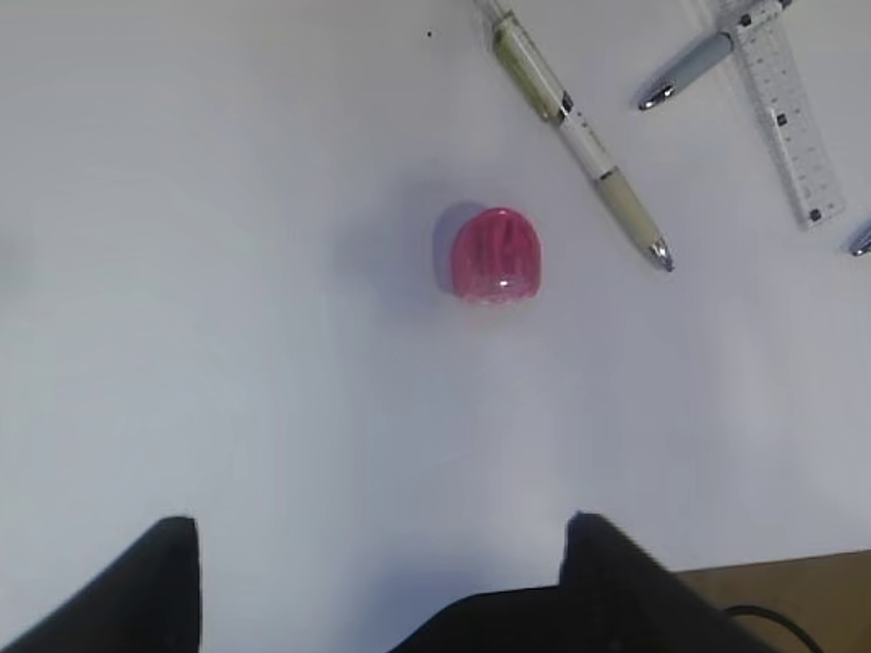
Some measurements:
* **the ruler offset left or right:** Right 17.8 cm
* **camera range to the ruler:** 38.0 cm
